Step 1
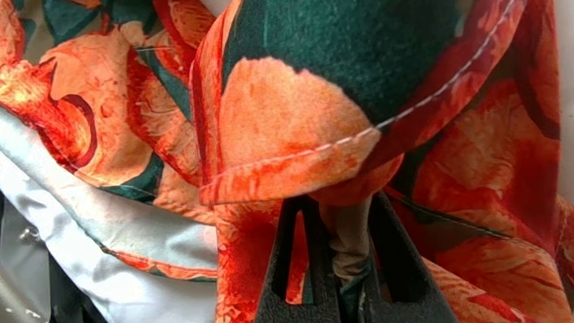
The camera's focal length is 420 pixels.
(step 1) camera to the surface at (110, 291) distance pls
It's 0.260 metres away.
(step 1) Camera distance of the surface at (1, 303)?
The depth is 0.255 metres.
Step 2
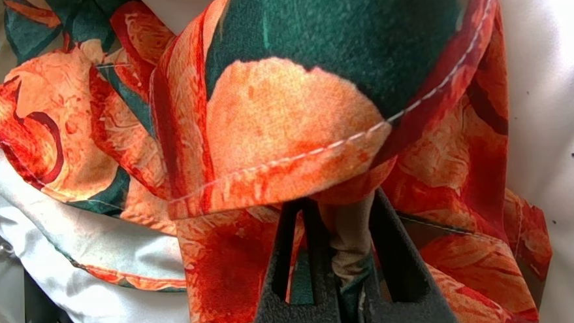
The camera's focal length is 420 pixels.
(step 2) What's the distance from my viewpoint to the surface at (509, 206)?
About 0.179 metres.
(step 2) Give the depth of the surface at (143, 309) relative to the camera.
0.240 metres.
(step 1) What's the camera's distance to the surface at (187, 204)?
I'd estimate 0.221 metres.
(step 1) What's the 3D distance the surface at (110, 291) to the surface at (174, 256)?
Just about 0.066 metres.
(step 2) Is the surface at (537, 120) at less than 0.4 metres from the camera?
yep
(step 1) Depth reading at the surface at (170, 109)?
About 0.218 metres from the camera.
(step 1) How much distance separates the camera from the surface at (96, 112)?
Depth: 0.225 metres.
